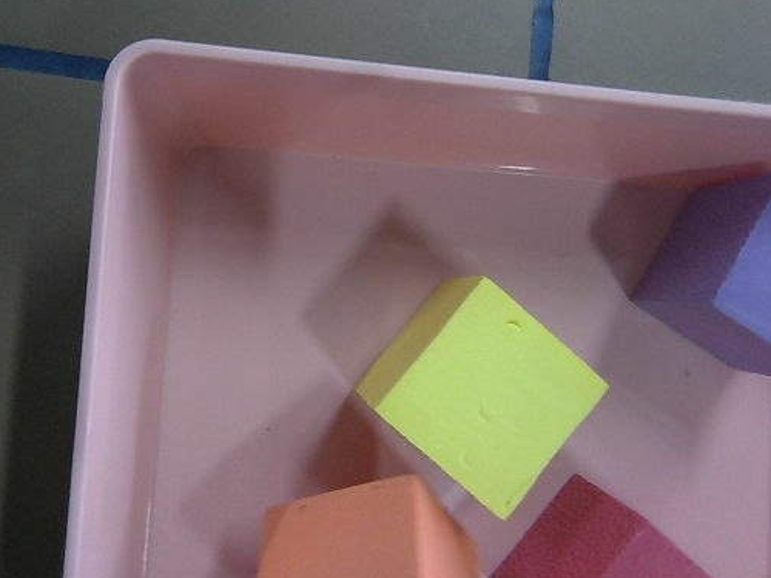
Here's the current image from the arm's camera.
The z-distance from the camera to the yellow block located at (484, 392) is 26cm.
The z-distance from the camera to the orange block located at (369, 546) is 23cm.
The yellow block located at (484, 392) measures 7cm across.
